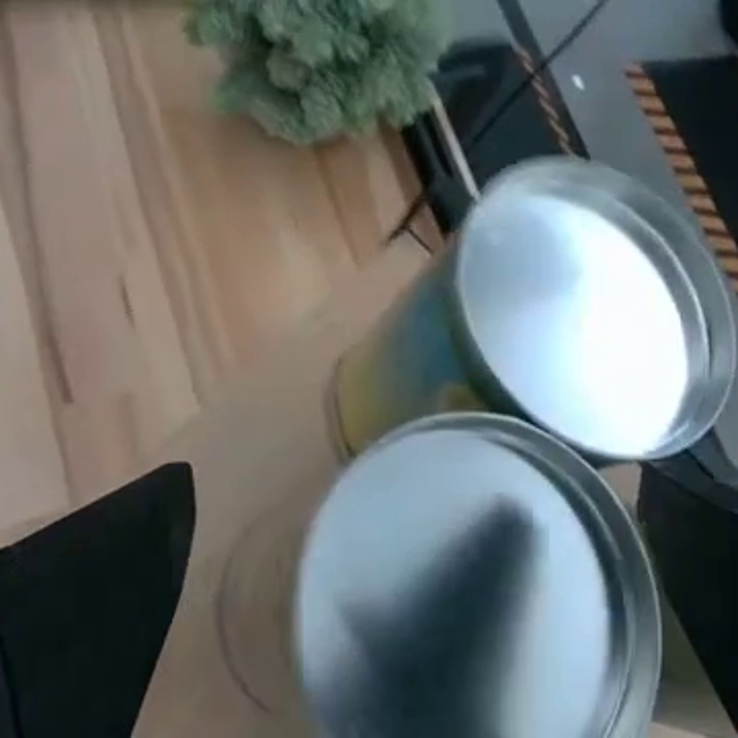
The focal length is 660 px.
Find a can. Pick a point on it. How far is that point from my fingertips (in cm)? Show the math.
Where the fingertips would meet: at (427, 486), depth ≈ 10.9 cm
Can: at (558, 329), depth ≈ 13.6 cm
Ahead = object depth - fingertip depth = 13.6 - 10.9 = 2.7 cm
Right of the fingertips ≈ 3.0 cm
Down from the fingertips ≈ -2.8 cm
Total distance = √(ahead² + right² + down²) = √(2.7² + 3.0² + (-2.8)²) = 4.9 cm
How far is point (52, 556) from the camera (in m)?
0.07
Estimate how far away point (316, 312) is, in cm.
22.7
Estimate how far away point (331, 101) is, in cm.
32.9
